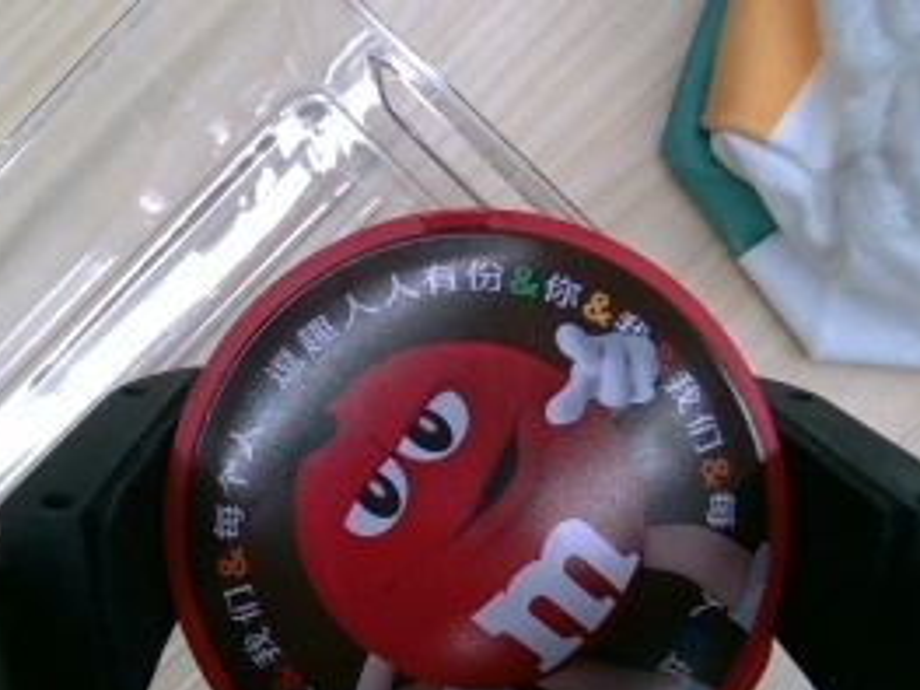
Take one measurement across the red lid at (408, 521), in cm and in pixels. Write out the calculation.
Actual size ≈ 6.6 cm
Opposite edges: (166, 521), (785, 521)
Size in the image = 785 - 166 = 619 px
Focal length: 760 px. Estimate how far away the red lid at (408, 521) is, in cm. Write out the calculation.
Depth = focal length · actual size / size in the image = 760 · 6.6 / 619 = 8.1 cm
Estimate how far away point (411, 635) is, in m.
0.08
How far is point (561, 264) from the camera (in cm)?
7.8
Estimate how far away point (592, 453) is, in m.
0.08
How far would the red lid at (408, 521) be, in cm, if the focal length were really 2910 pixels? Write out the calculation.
Depth = focal length · actual size / size in the image = 2910 · 6.6 / 619 = 31.0 cm
